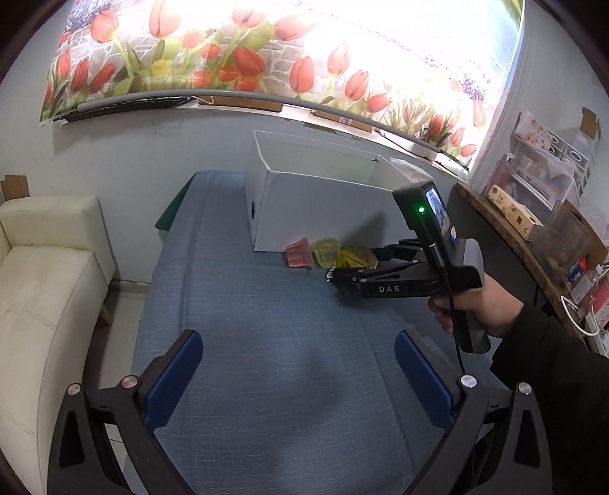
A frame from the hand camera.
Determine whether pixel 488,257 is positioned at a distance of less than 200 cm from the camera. Yep.
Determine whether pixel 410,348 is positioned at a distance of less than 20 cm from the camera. Yep.
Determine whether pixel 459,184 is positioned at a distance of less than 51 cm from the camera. Nope.
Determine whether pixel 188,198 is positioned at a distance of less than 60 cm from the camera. Yep.
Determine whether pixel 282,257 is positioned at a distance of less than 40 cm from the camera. Yep.
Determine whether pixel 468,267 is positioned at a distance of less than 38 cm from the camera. Yep.
